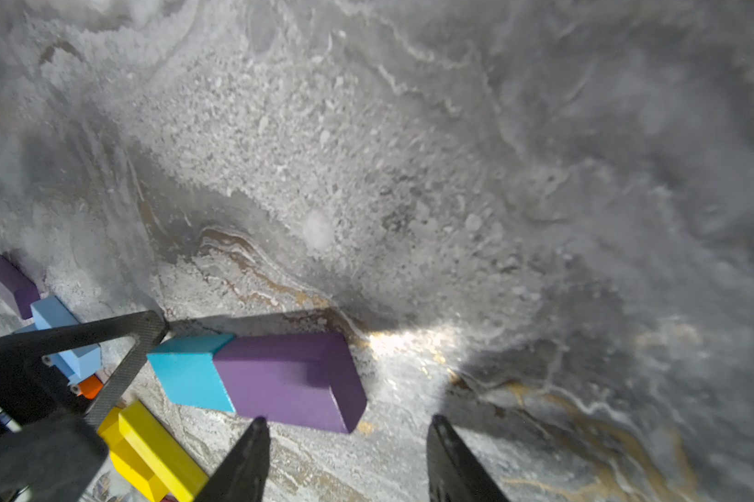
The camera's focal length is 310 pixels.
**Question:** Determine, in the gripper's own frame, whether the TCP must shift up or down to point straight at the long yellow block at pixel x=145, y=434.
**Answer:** Move the gripper down.

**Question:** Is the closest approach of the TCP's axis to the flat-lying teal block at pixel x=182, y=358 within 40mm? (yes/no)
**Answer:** no

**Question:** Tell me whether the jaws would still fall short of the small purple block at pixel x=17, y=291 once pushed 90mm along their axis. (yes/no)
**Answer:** yes

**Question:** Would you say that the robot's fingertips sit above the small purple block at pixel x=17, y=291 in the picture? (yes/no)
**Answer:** No.

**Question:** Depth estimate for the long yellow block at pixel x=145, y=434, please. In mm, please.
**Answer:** The depth is 224mm.

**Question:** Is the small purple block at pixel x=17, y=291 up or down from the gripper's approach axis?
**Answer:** Move the gripper down.

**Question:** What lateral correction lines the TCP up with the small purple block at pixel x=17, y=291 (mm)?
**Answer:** Something like 275mm to the left.

